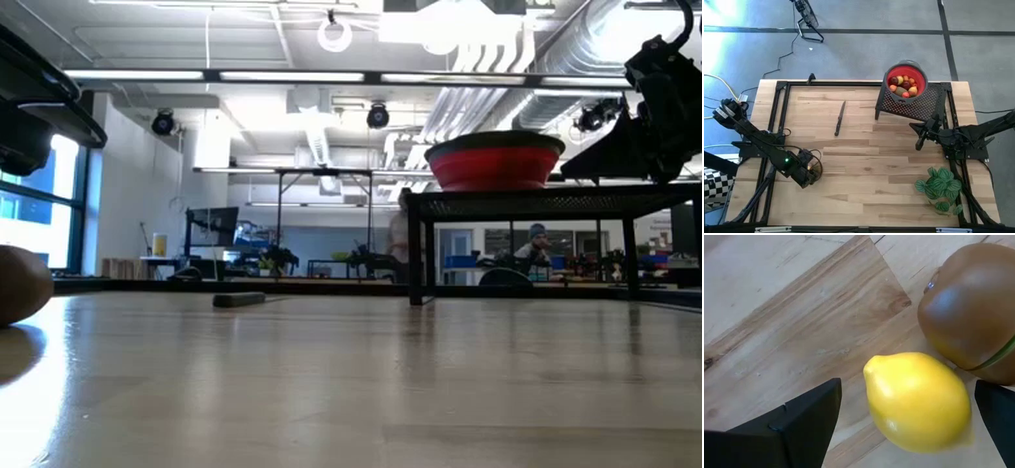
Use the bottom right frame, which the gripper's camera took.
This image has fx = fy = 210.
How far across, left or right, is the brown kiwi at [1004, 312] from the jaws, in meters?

Right: 0.030 meters.

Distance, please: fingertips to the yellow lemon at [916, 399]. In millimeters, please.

26 millimeters.

